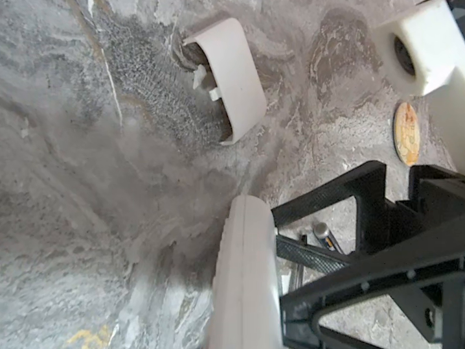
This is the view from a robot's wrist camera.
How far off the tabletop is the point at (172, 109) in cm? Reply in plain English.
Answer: The point at (172, 109) is 0.0 cm above the tabletop.
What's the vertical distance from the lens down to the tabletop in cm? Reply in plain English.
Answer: The lens's height over the tabletop is 15.6 cm.
